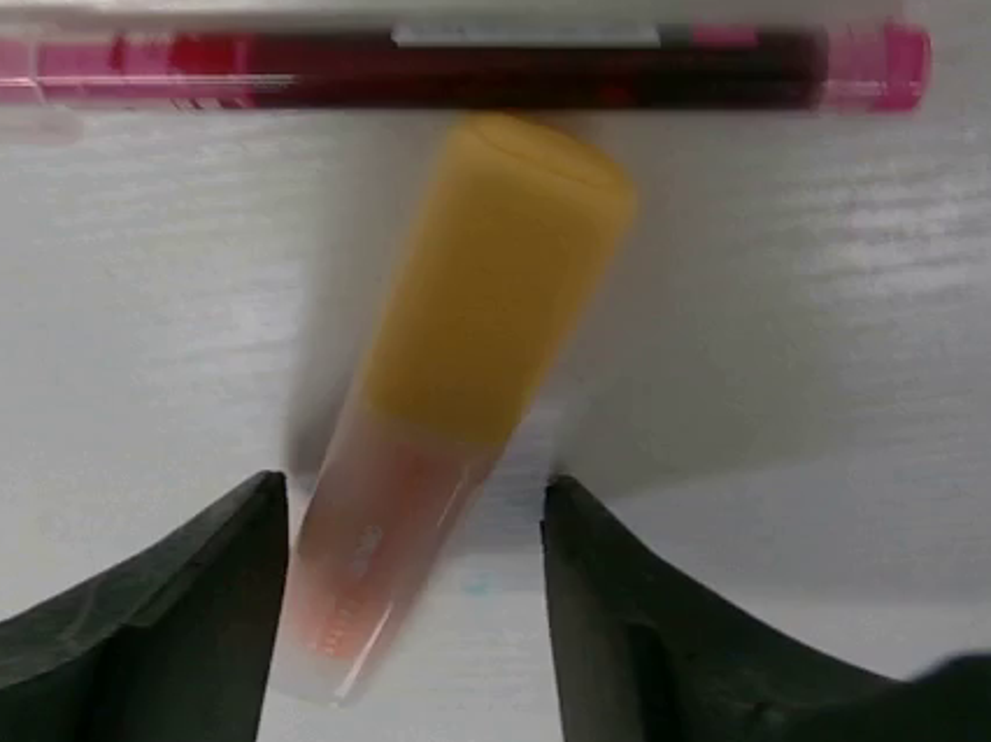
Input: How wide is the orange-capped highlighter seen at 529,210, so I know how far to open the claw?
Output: Just about 2.2 cm.
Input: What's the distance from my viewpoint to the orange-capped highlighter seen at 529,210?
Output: 10.2 cm or so.
